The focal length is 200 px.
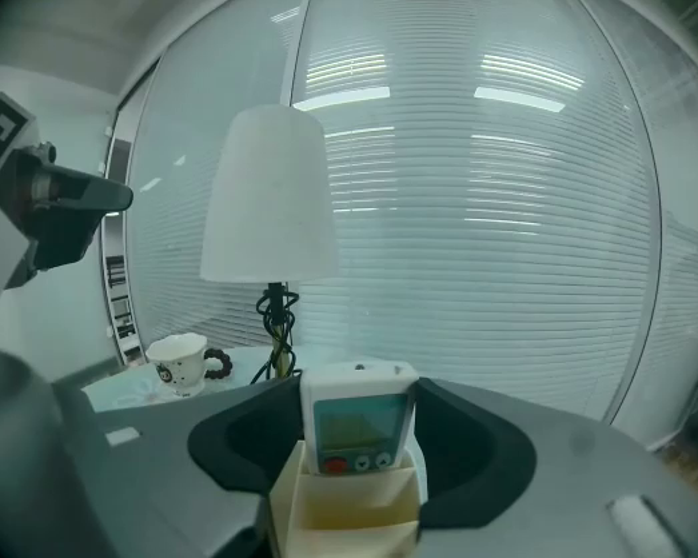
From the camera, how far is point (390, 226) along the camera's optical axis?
40.6 centimetres

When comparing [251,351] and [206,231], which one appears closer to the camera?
[206,231]

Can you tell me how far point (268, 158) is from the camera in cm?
15.8

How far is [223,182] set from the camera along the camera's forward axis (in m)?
0.161

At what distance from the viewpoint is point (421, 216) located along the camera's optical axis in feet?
1.265

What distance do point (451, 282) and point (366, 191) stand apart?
0.262 meters

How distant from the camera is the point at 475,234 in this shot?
35.8cm

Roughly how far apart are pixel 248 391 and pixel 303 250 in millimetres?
127

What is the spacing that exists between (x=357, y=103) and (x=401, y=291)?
44.6 centimetres

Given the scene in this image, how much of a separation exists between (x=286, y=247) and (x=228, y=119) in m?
0.648

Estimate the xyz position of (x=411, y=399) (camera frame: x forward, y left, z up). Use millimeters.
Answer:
(81, -28, -55)

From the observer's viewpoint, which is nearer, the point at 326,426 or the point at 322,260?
the point at 326,426

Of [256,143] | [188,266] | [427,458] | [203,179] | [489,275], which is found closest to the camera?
[427,458]

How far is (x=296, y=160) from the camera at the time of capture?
0.169 m

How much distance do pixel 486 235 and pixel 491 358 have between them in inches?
10.85

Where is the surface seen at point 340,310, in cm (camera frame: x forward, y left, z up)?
(46.4, 1.9, -7.3)

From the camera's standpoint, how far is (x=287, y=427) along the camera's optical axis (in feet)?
0.242

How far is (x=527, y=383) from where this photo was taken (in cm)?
35.6

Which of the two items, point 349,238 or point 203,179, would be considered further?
point 203,179

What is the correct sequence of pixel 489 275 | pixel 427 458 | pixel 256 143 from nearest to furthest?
pixel 427 458, pixel 256 143, pixel 489 275

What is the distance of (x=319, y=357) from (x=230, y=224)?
1.285 feet

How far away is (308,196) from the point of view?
177 mm

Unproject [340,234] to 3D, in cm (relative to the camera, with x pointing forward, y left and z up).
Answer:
(43.9, 1.8, 9.9)
